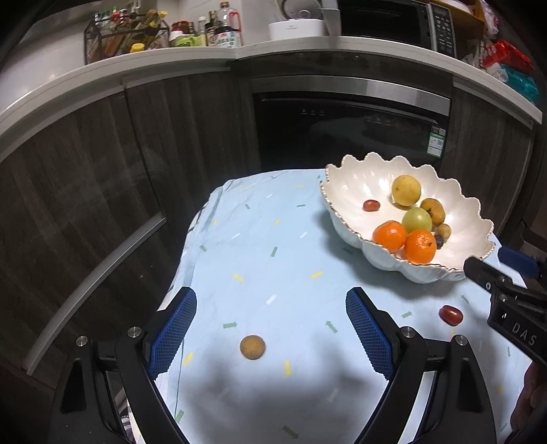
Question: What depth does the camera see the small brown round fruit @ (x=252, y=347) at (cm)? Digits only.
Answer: 16.3

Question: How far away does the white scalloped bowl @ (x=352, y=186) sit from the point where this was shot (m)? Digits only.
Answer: 0.328

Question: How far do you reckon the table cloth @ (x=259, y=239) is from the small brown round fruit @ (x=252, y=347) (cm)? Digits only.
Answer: 15.5

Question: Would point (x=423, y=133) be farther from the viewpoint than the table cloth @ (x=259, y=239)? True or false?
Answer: true

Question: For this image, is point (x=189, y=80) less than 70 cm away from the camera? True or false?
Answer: true

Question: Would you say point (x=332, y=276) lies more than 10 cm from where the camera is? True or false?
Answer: true

